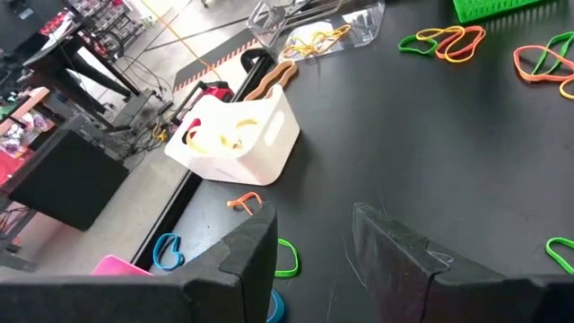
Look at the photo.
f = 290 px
**Question:** To put the pink basket at x=112, y=266 at the white basket at x=249, y=165, which way in the frame must it move? Answer with up or down.
**Answer:** Up

**Question:** The white basket at x=249, y=165 won't move. To reach it, does the bright green basket at x=475, y=13 go up or down in the image?
**Answer:** Down

**Question:** relative to the bright green basket at x=475, y=13, is the pink basket at x=112, y=266 left or right in the picture?
**Answer:** Left

**Question:** For the pink basket at x=112, y=266 to end up at the white basket at x=249, y=165, does it shift right or left?
**Answer:** Right

